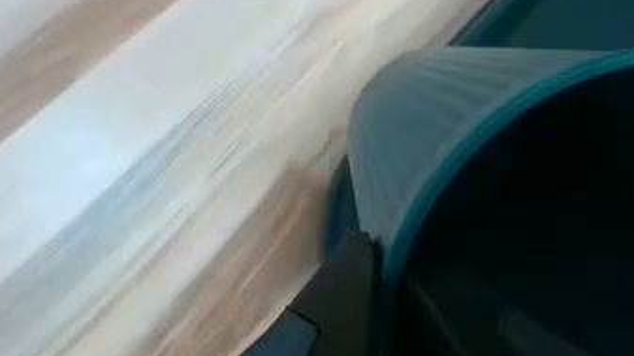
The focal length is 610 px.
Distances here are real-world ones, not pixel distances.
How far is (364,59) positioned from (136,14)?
0.365ft

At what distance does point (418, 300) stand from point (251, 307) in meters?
0.203

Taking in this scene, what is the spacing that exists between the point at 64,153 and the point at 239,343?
113 mm

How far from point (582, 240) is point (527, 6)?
0.200 meters

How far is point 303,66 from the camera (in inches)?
11.66

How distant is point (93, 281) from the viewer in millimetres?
261

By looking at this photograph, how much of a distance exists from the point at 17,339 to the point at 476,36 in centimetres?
24.8

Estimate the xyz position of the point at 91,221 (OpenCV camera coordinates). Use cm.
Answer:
(-9.7, 1.8, 26.4)

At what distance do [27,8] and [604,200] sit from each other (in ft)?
0.812

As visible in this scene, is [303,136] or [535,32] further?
[535,32]

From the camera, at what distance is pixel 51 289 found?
0.843 feet

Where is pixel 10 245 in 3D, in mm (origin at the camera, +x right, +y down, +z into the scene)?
(-128, 28, 256)

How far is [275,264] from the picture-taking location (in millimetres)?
279

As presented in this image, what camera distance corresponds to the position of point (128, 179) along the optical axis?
270mm

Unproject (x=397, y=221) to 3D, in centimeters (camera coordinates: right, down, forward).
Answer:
(1.2, 0.6, 9.2)

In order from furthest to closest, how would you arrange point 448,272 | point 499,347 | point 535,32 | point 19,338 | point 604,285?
point 535,32 → point 19,338 → point 604,285 → point 448,272 → point 499,347

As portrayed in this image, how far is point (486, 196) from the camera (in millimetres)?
179

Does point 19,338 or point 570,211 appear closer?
point 570,211

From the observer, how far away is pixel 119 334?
0.854 ft

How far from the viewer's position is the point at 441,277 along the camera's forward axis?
86mm

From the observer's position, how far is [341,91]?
0.980 feet

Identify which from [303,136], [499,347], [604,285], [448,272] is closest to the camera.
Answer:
[499,347]

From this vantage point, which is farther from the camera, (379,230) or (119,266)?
(119,266)
